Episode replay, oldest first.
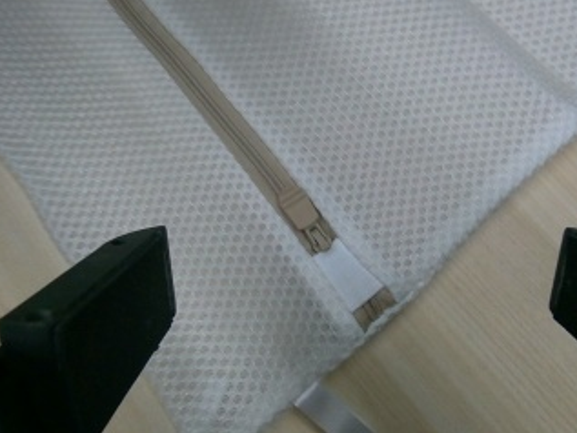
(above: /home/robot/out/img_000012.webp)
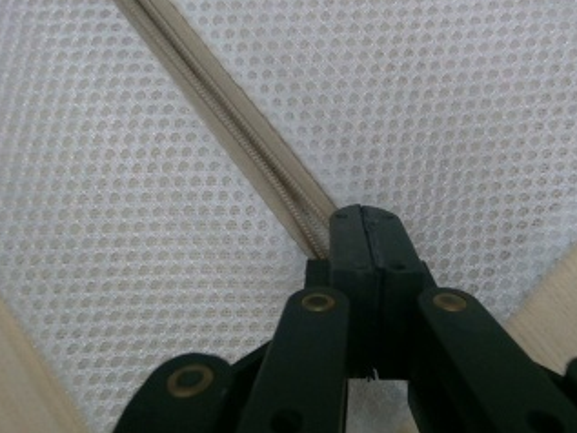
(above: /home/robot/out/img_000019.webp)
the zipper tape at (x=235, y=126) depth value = 5 inches
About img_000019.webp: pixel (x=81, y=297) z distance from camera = 5 inches
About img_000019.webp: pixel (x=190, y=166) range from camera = 5 inches
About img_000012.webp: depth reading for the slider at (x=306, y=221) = 6 inches
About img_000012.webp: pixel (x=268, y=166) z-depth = 6 inches
